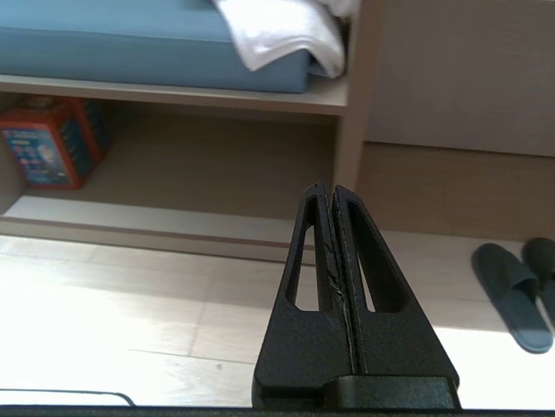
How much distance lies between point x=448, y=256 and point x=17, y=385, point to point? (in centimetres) 94.9 cm
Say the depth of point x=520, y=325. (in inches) 29.5 in
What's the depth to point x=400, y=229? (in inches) 37.9 in
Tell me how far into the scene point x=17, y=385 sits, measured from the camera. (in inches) 28.2 in
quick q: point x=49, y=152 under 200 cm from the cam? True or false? true
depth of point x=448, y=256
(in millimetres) 899 mm
